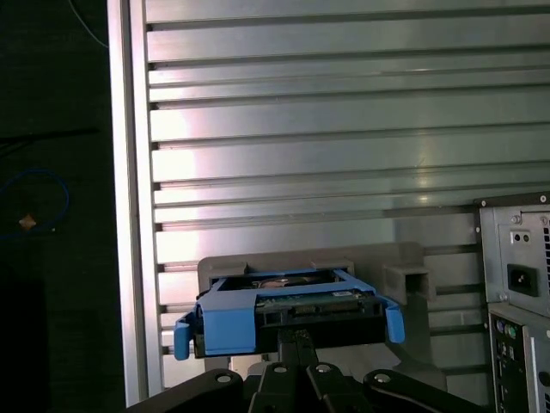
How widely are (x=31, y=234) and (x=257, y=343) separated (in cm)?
124.5

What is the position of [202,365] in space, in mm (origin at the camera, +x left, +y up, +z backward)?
(69, -148, -322)

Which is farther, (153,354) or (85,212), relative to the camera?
(85,212)

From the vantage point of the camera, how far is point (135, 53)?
333 mm

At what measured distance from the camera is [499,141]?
339 millimetres

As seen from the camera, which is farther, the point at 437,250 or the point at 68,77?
the point at 68,77

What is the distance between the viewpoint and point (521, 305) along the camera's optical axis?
299 mm

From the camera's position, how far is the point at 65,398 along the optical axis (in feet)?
3.608

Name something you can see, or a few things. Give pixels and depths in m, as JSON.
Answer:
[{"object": "disk", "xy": [288, 300], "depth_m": 0.194}]

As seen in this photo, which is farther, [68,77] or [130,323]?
[68,77]

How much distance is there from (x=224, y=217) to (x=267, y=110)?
0.370 ft

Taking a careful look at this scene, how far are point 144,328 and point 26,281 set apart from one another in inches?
41.58

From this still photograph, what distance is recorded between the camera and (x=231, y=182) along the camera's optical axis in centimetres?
33.4

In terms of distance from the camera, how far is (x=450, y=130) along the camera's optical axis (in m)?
0.338

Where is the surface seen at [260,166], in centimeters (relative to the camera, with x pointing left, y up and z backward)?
(1.4, 4.3, -33.3)

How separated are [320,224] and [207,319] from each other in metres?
0.184

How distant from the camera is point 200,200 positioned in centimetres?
33.2

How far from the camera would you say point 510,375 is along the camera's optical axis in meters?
0.295
